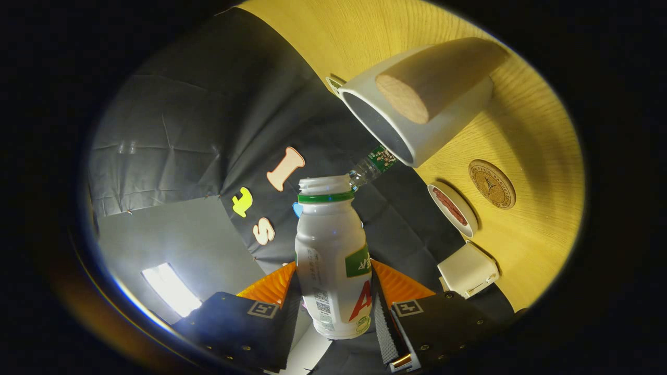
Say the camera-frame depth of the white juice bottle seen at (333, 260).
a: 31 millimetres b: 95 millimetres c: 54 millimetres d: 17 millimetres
b

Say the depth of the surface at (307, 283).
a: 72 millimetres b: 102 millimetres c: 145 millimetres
b

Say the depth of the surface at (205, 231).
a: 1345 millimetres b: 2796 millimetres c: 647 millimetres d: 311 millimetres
a

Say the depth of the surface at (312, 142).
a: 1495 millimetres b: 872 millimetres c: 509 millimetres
b

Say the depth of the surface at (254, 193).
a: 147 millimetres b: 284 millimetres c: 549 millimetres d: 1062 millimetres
d

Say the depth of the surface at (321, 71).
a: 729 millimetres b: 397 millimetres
b

